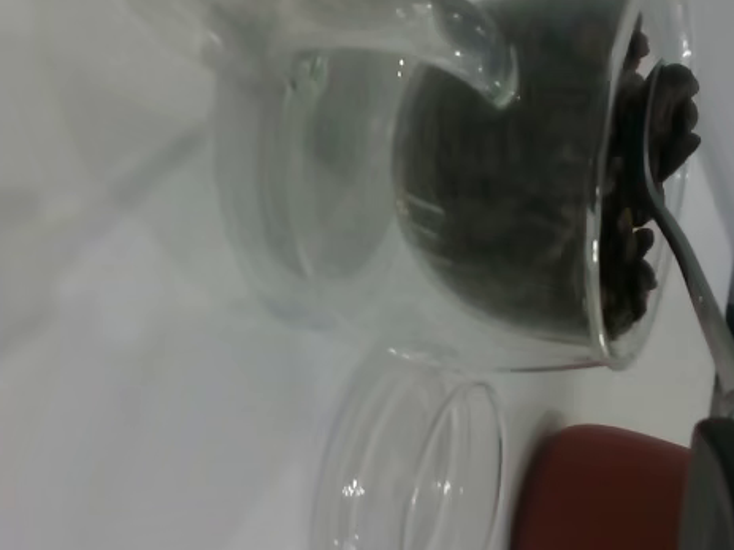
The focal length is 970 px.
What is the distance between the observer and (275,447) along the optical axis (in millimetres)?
242

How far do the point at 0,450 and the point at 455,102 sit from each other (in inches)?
4.24

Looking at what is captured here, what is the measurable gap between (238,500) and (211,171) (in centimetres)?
7.9

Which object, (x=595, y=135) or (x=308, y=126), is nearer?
(x=595, y=135)

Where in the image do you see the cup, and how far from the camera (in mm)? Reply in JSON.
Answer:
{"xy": [360, 164], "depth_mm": 255}

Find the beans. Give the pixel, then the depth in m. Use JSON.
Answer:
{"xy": [522, 195], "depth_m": 0.190}

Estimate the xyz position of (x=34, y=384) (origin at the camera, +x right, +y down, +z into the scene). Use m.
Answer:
(-0.057, 0.019, 0.172)

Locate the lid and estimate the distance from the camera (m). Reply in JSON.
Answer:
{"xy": [409, 504], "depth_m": 0.317}

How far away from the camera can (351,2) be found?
0.225 meters

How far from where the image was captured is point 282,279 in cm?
23.5

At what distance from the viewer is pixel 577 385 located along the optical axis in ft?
1.604

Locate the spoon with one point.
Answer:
[688,276]

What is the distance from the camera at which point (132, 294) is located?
0.624ft

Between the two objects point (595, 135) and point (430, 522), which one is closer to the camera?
point (595, 135)

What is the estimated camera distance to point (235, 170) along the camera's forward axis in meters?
0.213

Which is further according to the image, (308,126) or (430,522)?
(430,522)

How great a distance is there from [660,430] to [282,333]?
21.40 inches

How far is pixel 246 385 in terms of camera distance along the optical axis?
228 mm

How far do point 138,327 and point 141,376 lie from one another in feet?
0.034

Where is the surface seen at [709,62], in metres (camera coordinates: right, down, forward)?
(0.220, -0.137, 0.617)

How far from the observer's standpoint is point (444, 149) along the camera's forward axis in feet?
0.661
